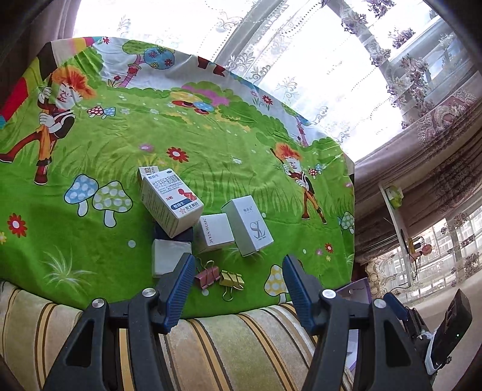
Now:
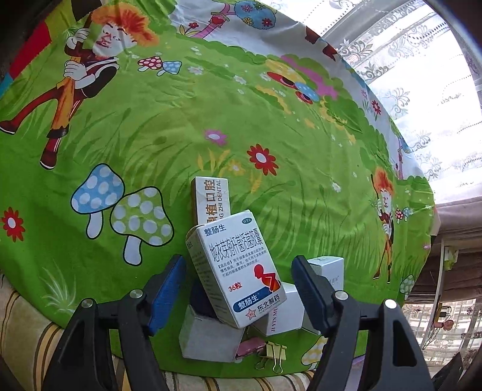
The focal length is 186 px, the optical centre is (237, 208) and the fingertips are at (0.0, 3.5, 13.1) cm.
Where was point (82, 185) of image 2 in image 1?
[70, 188]
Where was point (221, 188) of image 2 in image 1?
[154, 171]
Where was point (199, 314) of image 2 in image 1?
[158, 239]
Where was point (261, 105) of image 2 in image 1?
[170, 124]
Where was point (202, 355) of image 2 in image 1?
[168, 270]
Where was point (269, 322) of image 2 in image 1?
[204, 230]
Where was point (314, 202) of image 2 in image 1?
[220, 172]
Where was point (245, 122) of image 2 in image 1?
[162, 136]
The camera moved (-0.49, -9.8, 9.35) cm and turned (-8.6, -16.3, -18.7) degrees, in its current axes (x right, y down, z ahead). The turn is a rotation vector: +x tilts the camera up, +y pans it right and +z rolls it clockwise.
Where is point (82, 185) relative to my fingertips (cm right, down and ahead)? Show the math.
Match in image 1: (70, 188)
Lens distortion: too large to triangulate
Estimated depth ~ 12.4 cm
Right of the camera ~ -14.1 cm
Down from the camera ~ -2.0 cm
From the fingertips = (right, down, depth) - fingertips = (-14.1, -2.0, 12.4) - (0.0, 3.5, 13.1) = (-14.1, -5.5, -0.7) cm
Is that point where the fingertips would close? no
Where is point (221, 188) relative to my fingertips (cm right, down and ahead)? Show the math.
Match in image 1: (154, 171)
Lens distortion: too large to triangulate
Estimated depth ~ 16.1 cm
Right of the camera = (x - centre x) * depth / focal length = (221 - 237) * 16.1 / 186 = -1.4 cm
Down from the camera = (y - centre y) * depth / focal length = (188 - 208) * 16.1 / 186 = -1.7 cm
From the fingertips = (right, down, depth) - fingertips = (-1.4, -1.7, 16.1) - (0.0, 3.5, 13.1) = (-1.4, -5.2, 3.0) cm
Is that point where the fingertips would close? no
